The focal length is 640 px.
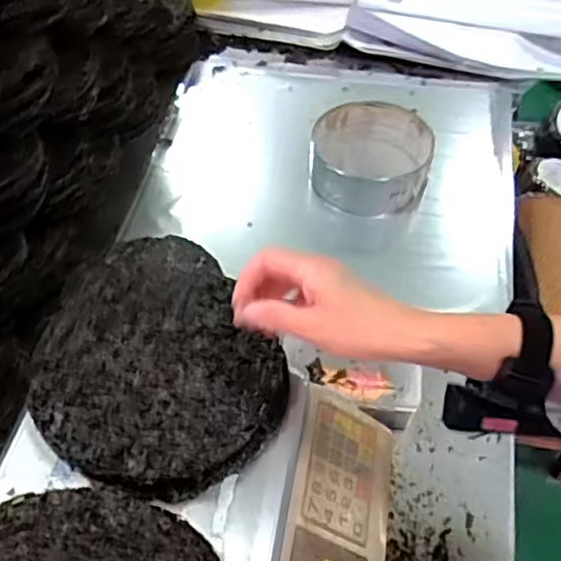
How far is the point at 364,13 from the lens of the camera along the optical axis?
1419mm

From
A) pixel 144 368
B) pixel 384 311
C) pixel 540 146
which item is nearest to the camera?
pixel 384 311

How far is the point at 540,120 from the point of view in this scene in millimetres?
2063

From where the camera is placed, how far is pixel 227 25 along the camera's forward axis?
1409 millimetres

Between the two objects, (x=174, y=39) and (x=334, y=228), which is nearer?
(x=334, y=228)

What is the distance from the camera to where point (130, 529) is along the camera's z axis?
42.4 centimetres

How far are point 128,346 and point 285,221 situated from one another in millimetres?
602

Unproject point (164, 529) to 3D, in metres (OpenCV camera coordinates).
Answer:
(-0.078, 0.167, 0.431)

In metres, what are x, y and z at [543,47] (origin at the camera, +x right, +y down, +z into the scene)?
(0.596, -0.528, 1.437)

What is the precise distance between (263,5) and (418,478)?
113.6cm

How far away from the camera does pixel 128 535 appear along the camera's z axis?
0.42 m

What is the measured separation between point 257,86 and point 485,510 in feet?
3.14

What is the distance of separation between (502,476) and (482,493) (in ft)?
0.11

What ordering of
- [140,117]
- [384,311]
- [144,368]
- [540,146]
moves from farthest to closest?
1. [540,146]
2. [140,117]
3. [144,368]
4. [384,311]

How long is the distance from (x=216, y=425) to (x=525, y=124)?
189.2 cm

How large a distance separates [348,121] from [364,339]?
0.81 m

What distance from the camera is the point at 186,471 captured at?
0.48m

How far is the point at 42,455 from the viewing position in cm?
51.3

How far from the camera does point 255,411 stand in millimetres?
516

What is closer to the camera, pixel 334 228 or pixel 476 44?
pixel 334 228

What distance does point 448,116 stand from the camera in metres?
1.30

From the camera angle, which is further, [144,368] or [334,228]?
[334,228]

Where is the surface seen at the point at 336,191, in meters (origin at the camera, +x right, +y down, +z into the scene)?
(0.094, -0.148, 1.065)
